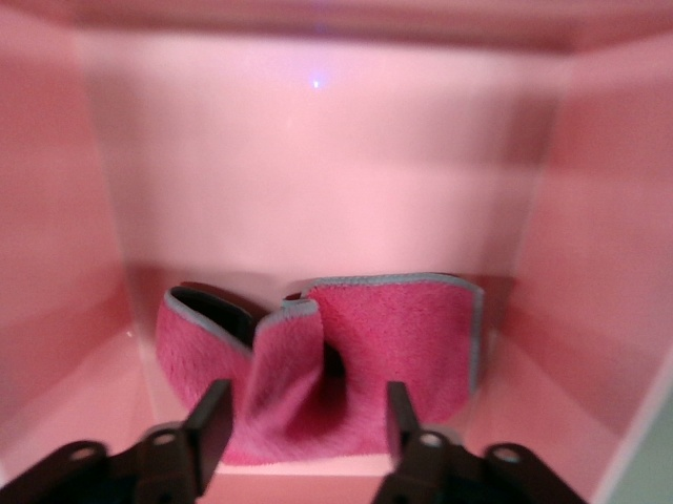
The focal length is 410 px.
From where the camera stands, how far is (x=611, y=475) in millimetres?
162

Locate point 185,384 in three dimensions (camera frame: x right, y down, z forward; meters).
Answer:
(-0.079, 0.068, 0.209)

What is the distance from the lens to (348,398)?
222 mm

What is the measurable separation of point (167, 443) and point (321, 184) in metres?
0.14

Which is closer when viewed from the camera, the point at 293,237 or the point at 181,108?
the point at 181,108

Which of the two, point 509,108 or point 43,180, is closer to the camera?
point 43,180

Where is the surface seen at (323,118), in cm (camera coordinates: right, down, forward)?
(-0.7, -6.4, 19.1)

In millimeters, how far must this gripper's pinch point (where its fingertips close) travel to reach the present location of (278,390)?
37

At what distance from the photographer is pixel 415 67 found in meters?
0.18

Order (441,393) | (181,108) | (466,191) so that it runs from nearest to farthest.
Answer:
(181,108), (466,191), (441,393)

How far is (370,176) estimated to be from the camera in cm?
20.5

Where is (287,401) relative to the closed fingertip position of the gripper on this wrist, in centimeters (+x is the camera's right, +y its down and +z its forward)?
(-1.4, 1.2, 3.4)

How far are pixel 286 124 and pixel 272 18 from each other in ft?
0.14

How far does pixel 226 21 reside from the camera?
0.17m

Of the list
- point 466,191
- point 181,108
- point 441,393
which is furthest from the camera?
point 441,393

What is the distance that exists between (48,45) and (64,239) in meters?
0.08

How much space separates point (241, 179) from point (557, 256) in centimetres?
16.1

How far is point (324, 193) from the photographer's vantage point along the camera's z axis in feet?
0.68

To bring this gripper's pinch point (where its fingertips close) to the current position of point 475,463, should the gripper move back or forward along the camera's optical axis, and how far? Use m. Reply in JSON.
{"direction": "back", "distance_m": 0.053}

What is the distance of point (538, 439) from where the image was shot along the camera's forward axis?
0.682ft

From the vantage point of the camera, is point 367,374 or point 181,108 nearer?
point 181,108

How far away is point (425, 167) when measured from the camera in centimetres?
20.4

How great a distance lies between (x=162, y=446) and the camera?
11.0cm

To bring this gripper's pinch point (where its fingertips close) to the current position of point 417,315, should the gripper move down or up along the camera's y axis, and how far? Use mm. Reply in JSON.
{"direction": "up", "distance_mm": 26}

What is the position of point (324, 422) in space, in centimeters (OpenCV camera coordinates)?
(-0.8, 9.0, 21.5)

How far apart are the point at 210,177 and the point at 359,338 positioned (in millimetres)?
114

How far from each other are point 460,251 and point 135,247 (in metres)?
0.18
